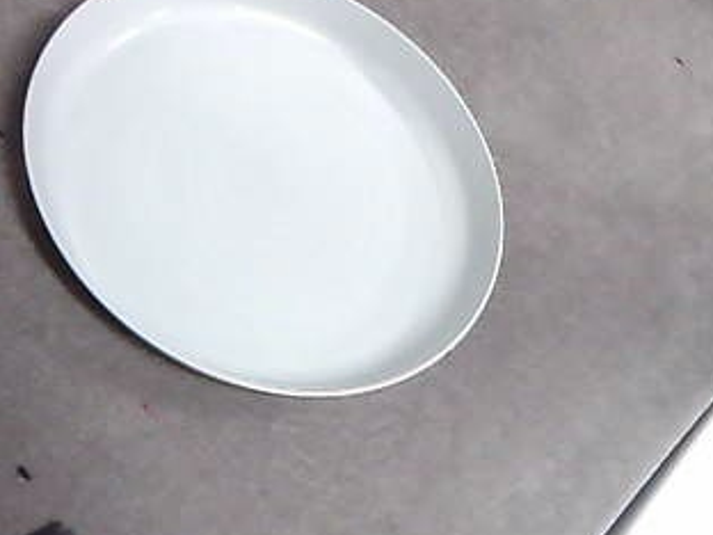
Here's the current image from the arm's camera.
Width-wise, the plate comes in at 19 cm.
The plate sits 40 cm from the camera.
